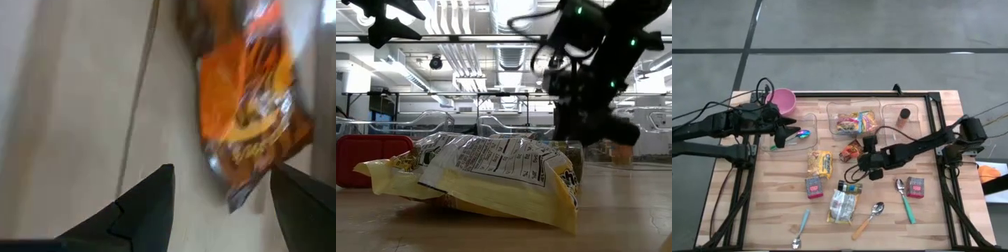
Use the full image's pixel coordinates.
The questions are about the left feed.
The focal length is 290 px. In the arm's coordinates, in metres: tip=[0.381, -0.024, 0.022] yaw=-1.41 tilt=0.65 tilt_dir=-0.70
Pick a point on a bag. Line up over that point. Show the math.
Bag: at (252, 106)
Going straight down, the gripper lands at: (186, 172)
Error right in the image: about 0.030 m
Error up in the image: about 0.033 m
Image right, in the arm's axes = (cos(yaw), sin(yaw)) = (cos(-1.41), sin(-1.41)) = (0.160, -0.987)
Image up, in the arm's axes = (-sin(yaw), cos(yaw)) = (0.987, 0.160)
Move = error right * image right + error up * image up = 0.030 * (0.160, -0.987) + 0.033 * (0.987, 0.160) = (0.037, -0.024) m
New position = tip + move = (0.381, -0.024) + (0.037, -0.024) = (0.418, -0.048) m
Distance to move = sqrt(0.037^2 + (-0.024)^2) = 0.044 m
Lined up before the move (within 0.02 m)? 0.044 >= 0.02, so no
